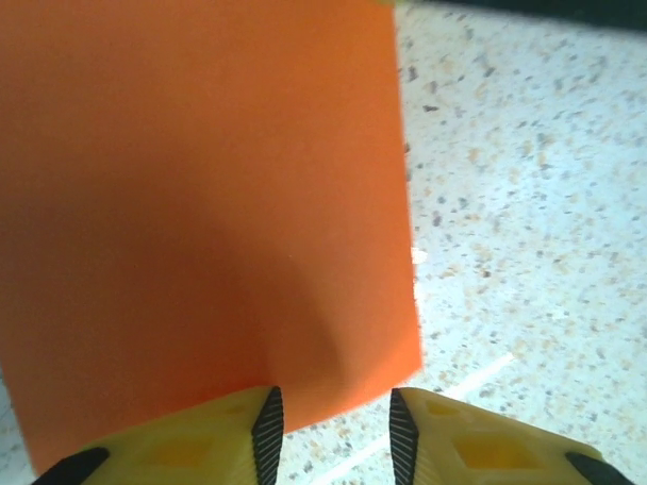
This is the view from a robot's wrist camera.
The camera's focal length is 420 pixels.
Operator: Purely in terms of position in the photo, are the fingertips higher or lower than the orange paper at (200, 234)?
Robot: lower
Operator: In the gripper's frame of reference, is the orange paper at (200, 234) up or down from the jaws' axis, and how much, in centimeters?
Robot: 3.3 centimeters up
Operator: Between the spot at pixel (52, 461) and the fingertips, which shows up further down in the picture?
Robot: the spot at pixel (52, 461)
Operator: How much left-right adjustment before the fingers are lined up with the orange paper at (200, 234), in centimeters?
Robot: 3.2 centimeters left
